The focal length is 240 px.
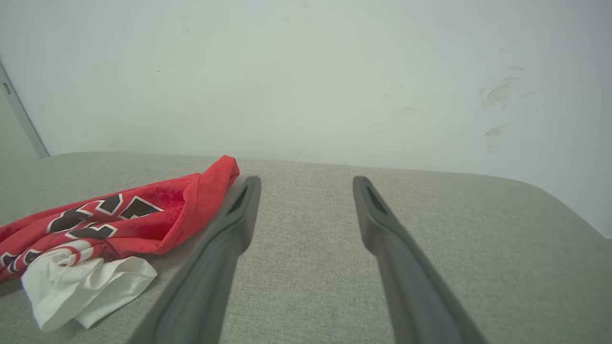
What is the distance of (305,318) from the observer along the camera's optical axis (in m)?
0.191

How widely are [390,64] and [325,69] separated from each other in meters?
0.146

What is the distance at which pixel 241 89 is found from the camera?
604 mm

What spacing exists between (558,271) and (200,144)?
0.774 metres

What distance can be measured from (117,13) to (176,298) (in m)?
0.805

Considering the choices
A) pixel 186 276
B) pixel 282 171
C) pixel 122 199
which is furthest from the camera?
pixel 282 171

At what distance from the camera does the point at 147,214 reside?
250 mm

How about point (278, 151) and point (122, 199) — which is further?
point (278, 151)

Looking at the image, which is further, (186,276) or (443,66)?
(443,66)

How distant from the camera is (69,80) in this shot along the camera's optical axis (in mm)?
680

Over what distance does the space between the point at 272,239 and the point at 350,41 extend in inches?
18.23

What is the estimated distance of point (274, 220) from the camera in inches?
11.58

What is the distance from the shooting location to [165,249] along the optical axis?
223 millimetres

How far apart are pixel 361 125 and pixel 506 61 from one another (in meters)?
0.330

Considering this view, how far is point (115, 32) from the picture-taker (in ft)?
1.939

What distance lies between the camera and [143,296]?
207 mm

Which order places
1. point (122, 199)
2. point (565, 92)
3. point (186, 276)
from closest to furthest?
point (186, 276) < point (122, 199) < point (565, 92)

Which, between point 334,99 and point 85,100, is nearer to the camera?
point 334,99

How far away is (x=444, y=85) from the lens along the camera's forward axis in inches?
20.57

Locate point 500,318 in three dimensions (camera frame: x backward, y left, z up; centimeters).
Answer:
(-18.8, -16.6, -12.7)

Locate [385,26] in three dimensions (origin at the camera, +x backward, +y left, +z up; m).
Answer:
(-0.491, -0.169, 0.305)

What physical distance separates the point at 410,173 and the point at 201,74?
1.840ft

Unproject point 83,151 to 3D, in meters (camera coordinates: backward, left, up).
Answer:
(-0.804, 0.796, 0.065)
